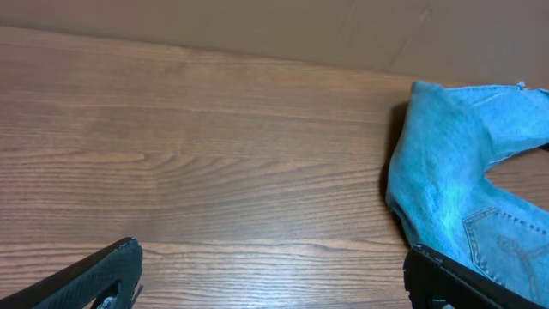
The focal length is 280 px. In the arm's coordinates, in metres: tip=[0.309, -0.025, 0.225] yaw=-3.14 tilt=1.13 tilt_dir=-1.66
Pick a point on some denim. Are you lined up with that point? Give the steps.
Denim: pixel (472, 124)
Spot straight below the gripper: below the image
Gap right in the image ≈ 0.325 m
Gap up in the image ≈ 0.258 m
Image right, in the arm's axes = (cos(yaw), sin(yaw)) = (cos(-3.14), sin(-3.14)) = (-1.000, -0.002)
Image up, in the arm's axes = (-sin(yaw), cos(yaw)) = (0.002, -1.000)
Move = gap right * image right + gap up * image up = 0.325 * (-1.000, -0.002) + 0.258 * (0.002, -1.000) = (-0.324, -0.259) m
New position = tip + move = (0.309, -0.025) + (-0.324, -0.259) = (-0.015, -0.284) m
Length of the move = sqrt((-0.324)^2 + (-0.259)^2) = 0.415 m
Lined up (within 0.02 m)? 0.415 >= 0.02, so no
